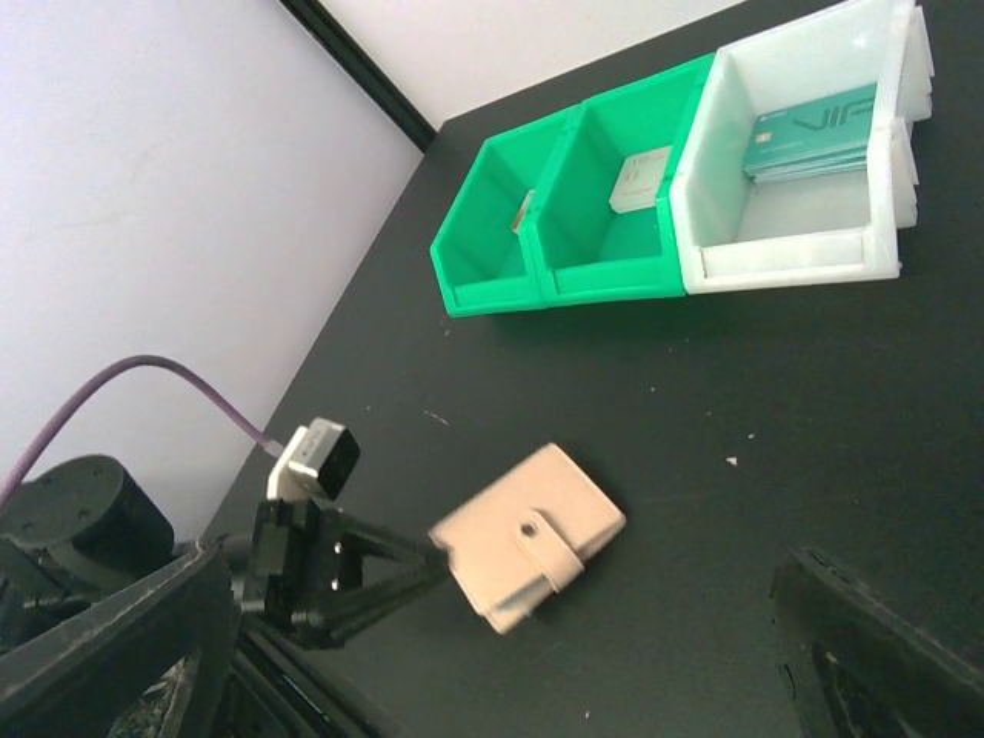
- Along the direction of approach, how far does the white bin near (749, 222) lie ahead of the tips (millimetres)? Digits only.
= 366
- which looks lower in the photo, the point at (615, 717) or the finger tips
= the point at (615, 717)
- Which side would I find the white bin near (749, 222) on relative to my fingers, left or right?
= right
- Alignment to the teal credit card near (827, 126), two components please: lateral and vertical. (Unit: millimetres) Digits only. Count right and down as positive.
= (225, -44)
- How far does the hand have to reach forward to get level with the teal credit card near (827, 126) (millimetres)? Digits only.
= 374
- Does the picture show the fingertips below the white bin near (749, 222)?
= yes
